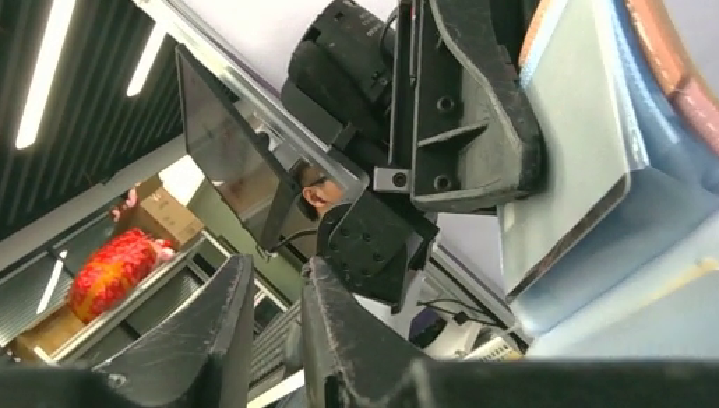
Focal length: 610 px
> Pixel (x=591, y=235) and pixel (x=115, y=143): which of them is farther from the lens?
pixel (x=115, y=143)
> Which is further off, pixel (x=113, y=227) or pixel (x=232, y=39)?
pixel (x=113, y=227)
> What's the depth of pixel (x=49, y=158) in this frame? A rough figure will do.
3626 mm
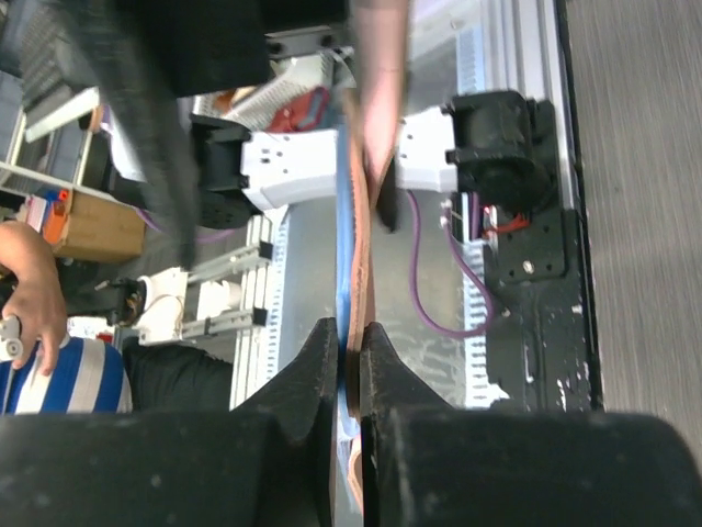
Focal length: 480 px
> Pixel (x=51, y=338) and pixel (x=439, y=370): which of them is farther from the lens?
pixel (x=51, y=338)
> Which is further off, pixel (x=75, y=230) or pixel (x=686, y=304)?
pixel (x=75, y=230)
> What's the depth of pixel (x=2, y=145) in this frame? A rough figure will do.
3123 mm
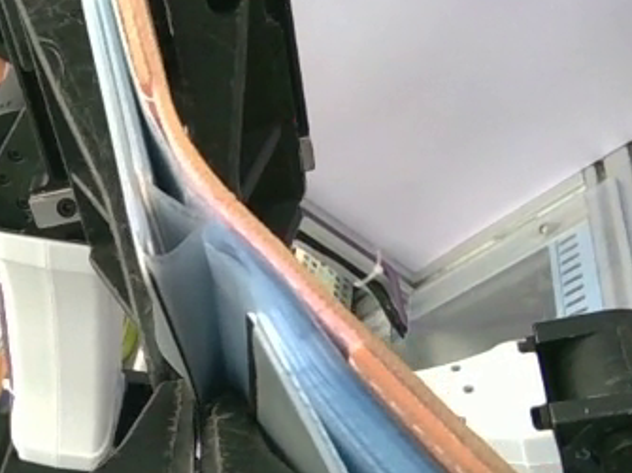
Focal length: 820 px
> Pixel (x=185, y=447) and pixel (x=40, y=130): which of them is farther from the lens?
pixel (x=40, y=130)
> Which is further off, pixel (x=612, y=247) or pixel (x=285, y=470)?
pixel (x=612, y=247)
> What's the depth of pixel (x=402, y=349) in this frame? A rough figure will do.
796 mm
